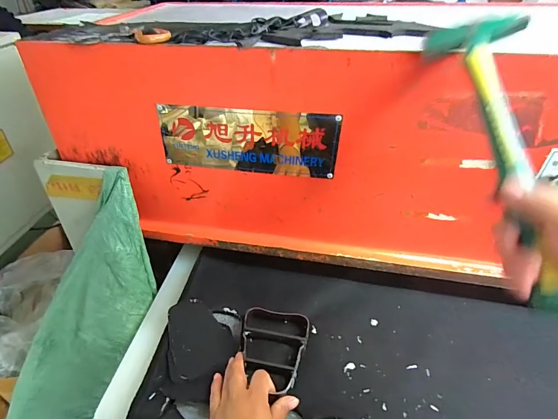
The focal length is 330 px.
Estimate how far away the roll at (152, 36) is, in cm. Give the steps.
Endpoints: (134, 37), (171, 35)
Physical size ≈ 5.4 cm
Size in pixels = √((171 - 134)² + (37 - 35)²) = 37 px
Distance = focal length × physical size / size in pixels = 330 × 5.4 / 37 = 48.2 cm
